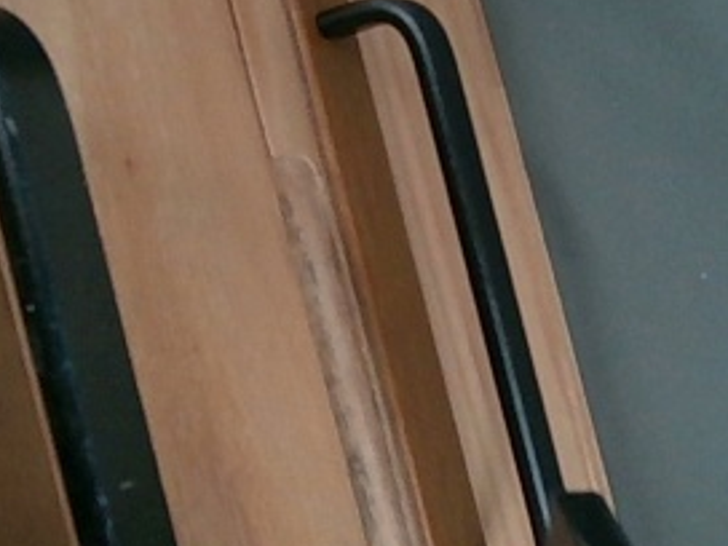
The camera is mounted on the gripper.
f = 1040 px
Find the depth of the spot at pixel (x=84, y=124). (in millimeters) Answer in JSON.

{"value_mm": 199}

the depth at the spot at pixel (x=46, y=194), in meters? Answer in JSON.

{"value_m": 0.139}

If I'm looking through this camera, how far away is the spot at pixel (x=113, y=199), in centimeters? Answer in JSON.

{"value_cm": 20.4}

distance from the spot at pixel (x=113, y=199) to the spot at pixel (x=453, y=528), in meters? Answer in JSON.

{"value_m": 0.137}

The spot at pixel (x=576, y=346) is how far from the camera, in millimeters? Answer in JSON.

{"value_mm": 408}

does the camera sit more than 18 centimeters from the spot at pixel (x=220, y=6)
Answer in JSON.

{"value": true}

